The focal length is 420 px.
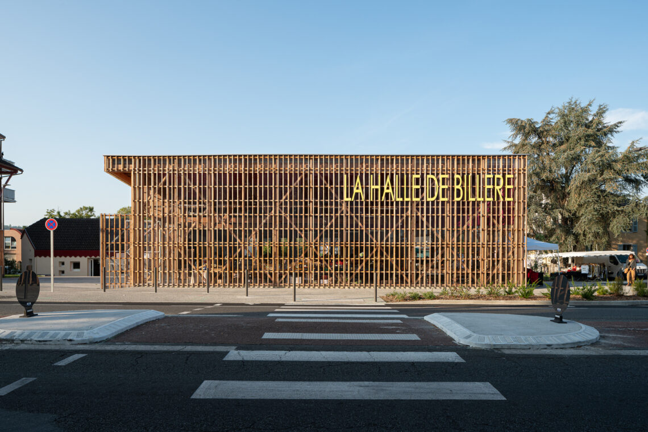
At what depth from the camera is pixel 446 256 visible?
21.6m

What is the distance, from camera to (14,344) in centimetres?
774

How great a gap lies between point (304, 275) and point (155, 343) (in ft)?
45.5

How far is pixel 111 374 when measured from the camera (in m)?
6.07

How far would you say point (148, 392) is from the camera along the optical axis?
5328 mm

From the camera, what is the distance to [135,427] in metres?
4.28

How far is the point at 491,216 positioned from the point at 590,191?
19332mm

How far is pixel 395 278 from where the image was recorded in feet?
70.5

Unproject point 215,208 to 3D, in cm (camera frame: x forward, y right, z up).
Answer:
(2183, -567, 41)

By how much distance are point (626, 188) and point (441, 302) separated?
30.0 metres

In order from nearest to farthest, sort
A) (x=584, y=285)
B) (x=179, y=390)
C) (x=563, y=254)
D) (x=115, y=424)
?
(x=115, y=424)
(x=179, y=390)
(x=584, y=285)
(x=563, y=254)

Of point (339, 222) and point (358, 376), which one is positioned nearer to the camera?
point (358, 376)

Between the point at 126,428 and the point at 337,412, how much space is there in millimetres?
2209

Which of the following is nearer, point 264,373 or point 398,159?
point 264,373

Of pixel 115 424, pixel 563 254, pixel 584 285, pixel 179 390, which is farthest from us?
pixel 563 254

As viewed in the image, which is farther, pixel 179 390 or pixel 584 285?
pixel 584 285

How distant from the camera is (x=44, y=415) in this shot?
15.1 feet

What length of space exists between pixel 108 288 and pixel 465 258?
18041 mm

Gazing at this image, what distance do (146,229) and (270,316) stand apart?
42.9 ft

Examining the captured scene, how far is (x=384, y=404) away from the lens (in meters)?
4.97

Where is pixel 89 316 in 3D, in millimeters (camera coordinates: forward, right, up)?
(9883, -5525, -2371)

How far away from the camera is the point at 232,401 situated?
16.6 feet

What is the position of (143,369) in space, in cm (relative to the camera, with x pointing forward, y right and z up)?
(632, -272, -231)
